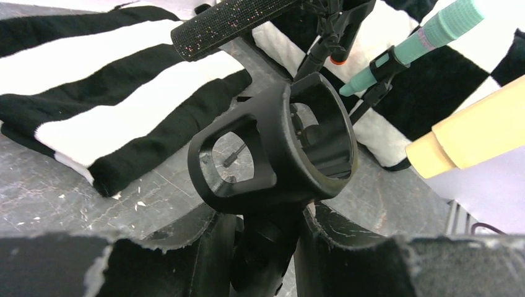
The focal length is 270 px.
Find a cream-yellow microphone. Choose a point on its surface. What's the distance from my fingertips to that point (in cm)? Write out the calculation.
Where the fingertips would meet: pixel (263, 182), depth ≈ 14.9 cm
Cream-yellow microphone: pixel (480, 133), depth ≈ 14.8 cm
Forward = object depth - fingertip depth = 14.8 - 14.9 = -0.1 cm
Right of the fingertips ≈ 12.1 cm
Down from the fingertips ≈ -2.8 cm
Straight-line distance = √(forward² + right² + down²) = √((-0.1)² + 12.1² + (-2.8)²) = 12.4 cm
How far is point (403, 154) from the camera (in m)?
0.536
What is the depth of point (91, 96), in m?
0.316
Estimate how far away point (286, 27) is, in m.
0.559
